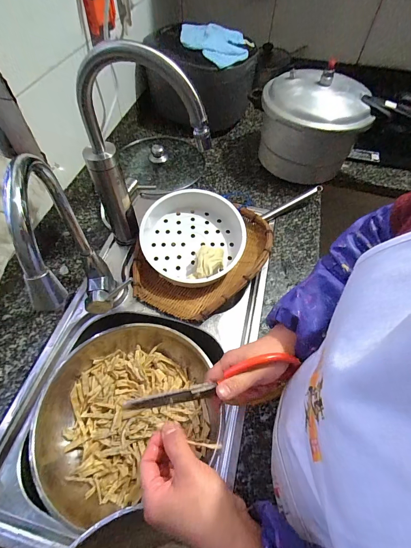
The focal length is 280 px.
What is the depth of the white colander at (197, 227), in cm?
63.3
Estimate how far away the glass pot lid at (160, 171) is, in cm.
80.8
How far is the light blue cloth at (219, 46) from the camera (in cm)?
77.4
